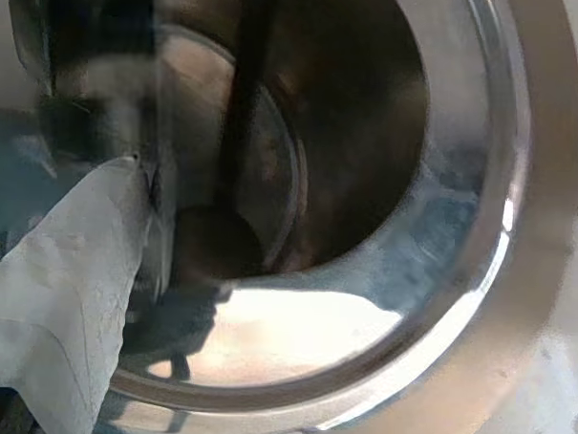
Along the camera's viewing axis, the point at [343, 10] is 24.7 cm out.
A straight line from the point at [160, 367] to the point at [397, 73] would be 14.5 cm long.
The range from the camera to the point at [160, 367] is 20.7 cm.
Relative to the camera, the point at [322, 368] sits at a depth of 22.6 cm.
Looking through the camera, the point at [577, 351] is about 27.3 cm away.
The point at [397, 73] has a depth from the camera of 25.1 cm.
